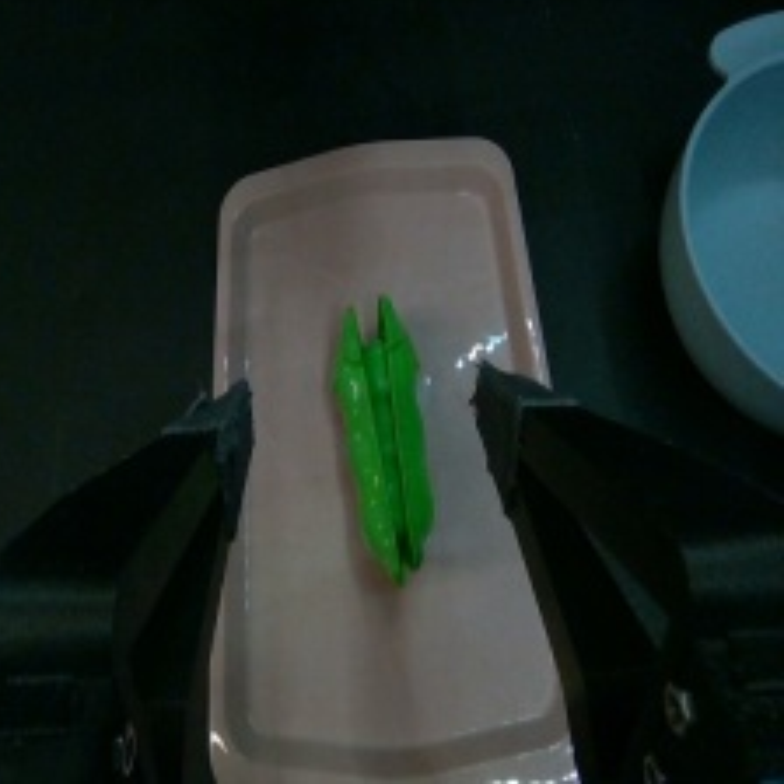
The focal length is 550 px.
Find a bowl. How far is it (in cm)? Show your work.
Position in the image: (733, 239)
Endpoints: (721, 33), (721, 393)
Span in pixels = 393 − 33 = 360 px
Physical span ≈ 16.6 cm
Distance from the camera = focal length × physical span / span in pixels = 550 × 16.6 / 360 = 25.4 cm
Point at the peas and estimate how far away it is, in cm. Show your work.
Position in the image: (386, 425)
Endpoints: (349, 443), (426, 435)
Span in pixels = √((426 − 349)² + (443 − 435)²) = 77 px
Physical span ≈ 3.1 cm
Distance from the camera = focal length × physical span / span in pixels = 550 × 3.1 / 77 = 22.1 cm
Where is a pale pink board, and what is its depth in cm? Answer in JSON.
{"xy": [274, 642], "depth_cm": 21.8}
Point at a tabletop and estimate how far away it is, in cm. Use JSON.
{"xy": [96, 99], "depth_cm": 31.9}
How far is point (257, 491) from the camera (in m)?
0.236
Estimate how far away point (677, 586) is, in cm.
7.3
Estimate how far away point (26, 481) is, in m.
0.248
